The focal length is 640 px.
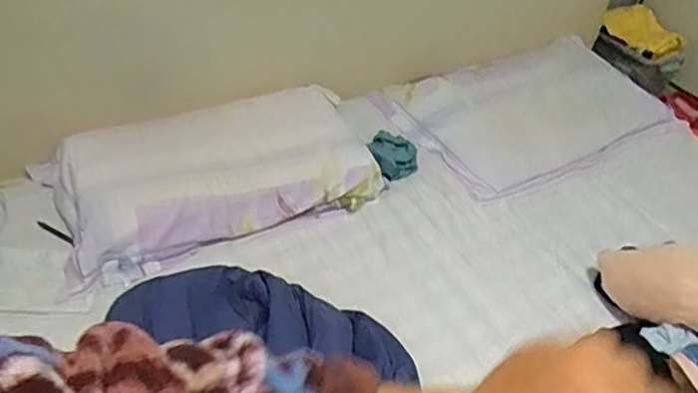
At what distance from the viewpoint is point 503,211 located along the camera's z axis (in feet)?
4.95

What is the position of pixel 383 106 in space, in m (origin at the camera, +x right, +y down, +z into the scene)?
(0.093, -0.243, 1.715)

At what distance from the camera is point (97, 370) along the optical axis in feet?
0.98

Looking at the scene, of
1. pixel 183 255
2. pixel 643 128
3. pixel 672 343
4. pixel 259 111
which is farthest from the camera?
pixel 643 128

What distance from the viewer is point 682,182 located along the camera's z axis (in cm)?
166.6

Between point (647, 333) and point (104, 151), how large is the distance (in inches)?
45.46

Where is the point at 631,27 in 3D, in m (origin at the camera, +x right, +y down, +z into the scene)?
(1.039, -0.621, 2.345)

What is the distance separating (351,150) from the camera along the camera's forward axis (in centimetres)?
144.2

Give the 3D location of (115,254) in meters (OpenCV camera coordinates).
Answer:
(-0.469, 0.117, 1.280)

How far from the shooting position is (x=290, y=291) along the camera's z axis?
4.030 ft

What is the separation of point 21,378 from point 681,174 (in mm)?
1743

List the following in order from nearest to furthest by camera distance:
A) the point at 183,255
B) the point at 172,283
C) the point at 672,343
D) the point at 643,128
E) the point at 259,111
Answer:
the point at 672,343
the point at 172,283
the point at 183,255
the point at 259,111
the point at 643,128

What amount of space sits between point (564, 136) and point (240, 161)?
875 millimetres

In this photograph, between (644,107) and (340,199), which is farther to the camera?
(644,107)

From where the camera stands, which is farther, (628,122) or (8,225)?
(628,122)

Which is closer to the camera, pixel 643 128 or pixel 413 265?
pixel 413 265

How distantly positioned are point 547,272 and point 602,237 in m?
0.18

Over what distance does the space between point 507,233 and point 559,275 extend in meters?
0.16

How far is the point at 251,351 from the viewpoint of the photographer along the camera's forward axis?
33.3 cm

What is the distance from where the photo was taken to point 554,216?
4.881ft

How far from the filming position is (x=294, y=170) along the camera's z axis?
1.42 m

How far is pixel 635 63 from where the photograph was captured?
2.21 metres

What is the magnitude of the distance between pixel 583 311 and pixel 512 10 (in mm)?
1107
